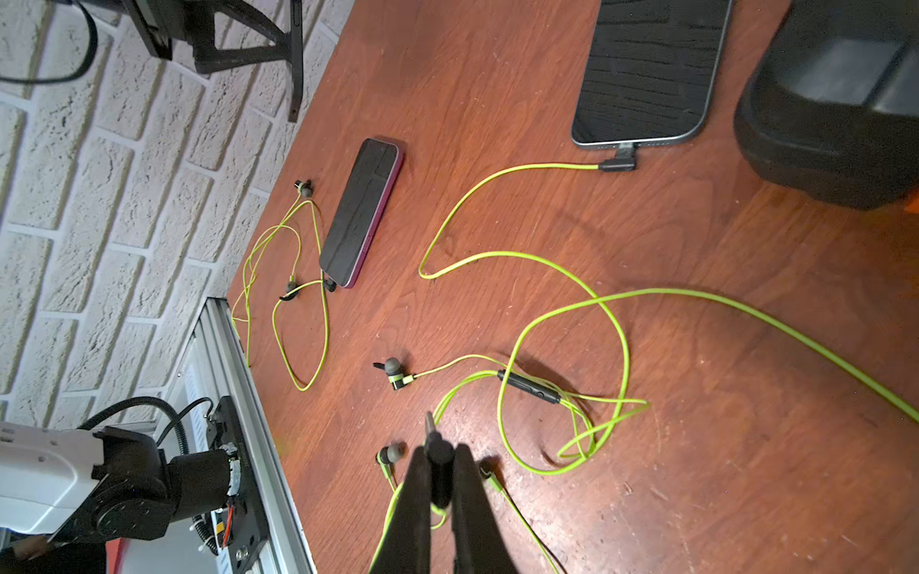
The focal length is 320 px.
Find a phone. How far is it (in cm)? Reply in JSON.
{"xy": [658, 40], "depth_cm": 18.4}
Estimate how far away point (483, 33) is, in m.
0.28
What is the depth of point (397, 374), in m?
0.26
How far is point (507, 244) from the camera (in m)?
0.23
